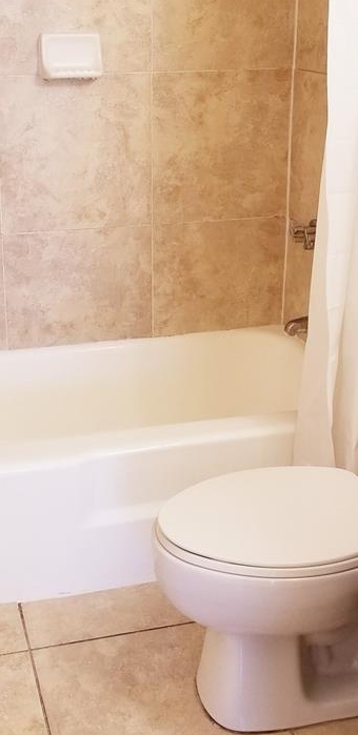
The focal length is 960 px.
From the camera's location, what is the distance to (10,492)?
7.31 feet

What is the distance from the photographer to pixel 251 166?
111 inches

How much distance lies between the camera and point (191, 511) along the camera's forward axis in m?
1.89

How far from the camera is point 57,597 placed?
2.34 meters

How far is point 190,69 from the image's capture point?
2.65m

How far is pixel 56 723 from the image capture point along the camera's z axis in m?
1.98

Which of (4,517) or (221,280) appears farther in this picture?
(221,280)

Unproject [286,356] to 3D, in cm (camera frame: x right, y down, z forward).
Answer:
(32, -3, 288)

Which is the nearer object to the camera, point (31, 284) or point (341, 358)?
point (341, 358)

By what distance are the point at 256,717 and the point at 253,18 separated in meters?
1.81

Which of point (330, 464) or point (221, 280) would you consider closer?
point (330, 464)

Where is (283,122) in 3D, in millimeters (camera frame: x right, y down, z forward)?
(312, -728, 2800)

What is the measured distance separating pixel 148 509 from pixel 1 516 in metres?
0.36

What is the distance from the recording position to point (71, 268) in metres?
2.77

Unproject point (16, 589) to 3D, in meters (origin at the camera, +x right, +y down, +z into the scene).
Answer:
(-0.39, 0.52, 2.31)

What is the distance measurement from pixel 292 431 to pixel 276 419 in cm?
5

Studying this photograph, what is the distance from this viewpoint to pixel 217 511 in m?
1.89

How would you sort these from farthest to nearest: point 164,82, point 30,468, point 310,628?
point 164,82 > point 30,468 > point 310,628

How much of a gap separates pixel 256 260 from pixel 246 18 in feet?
2.37

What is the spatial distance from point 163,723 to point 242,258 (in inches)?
55.8

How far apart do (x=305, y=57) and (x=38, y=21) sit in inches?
30.0

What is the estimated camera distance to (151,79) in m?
2.63

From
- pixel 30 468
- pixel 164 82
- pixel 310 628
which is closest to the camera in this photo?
pixel 310 628
